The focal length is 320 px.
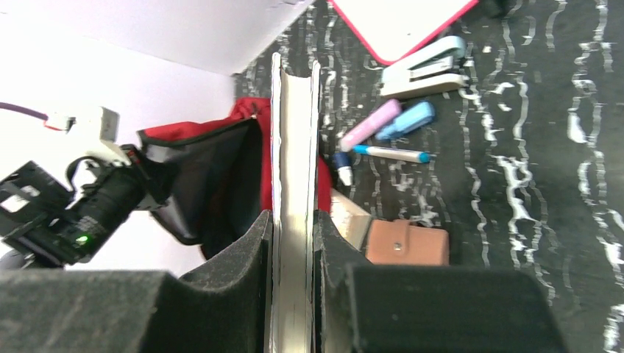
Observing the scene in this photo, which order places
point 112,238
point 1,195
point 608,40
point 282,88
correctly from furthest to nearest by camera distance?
point 112,238, point 1,195, point 608,40, point 282,88

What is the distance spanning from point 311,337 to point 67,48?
0.922m

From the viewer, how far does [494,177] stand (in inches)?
12.30

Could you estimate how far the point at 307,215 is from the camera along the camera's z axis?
0.390ft

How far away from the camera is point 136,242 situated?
76.4cm

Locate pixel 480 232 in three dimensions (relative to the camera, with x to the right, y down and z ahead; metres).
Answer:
(0.169, 0.053, 0.318)

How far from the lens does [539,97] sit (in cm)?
28.7

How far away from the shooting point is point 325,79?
0.561 m

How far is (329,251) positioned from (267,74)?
28.58 inches

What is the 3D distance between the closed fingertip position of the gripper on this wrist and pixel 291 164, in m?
0.041

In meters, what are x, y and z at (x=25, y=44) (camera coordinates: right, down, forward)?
(-0.632, -0.298, 0.696)

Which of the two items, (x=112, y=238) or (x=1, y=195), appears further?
(x=112, y=238)

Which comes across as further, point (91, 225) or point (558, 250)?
point (91, 225)

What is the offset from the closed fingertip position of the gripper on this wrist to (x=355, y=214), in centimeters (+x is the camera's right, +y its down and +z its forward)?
(6.6, 2.9, 28.2)

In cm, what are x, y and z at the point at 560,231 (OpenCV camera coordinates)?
(20.8, 4.3, 26.5)

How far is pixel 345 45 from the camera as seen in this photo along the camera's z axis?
0.524 meters

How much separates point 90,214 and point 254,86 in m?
0.534

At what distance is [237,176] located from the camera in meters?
0.592

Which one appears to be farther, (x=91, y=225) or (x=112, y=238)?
(x=112, y=238)

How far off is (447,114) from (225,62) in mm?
708

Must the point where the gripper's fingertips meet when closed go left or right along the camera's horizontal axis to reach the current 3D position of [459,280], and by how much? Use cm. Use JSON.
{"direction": "right", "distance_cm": 2.3}

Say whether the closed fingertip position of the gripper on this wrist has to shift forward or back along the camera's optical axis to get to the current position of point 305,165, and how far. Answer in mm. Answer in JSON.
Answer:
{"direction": "back", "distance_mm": 33}

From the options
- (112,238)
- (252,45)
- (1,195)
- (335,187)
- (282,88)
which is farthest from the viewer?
(252,45)

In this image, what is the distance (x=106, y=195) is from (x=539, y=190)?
467 millimetres

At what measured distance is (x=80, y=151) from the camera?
0.380 metres

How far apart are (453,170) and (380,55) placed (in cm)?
17.6

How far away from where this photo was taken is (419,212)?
0.378 m
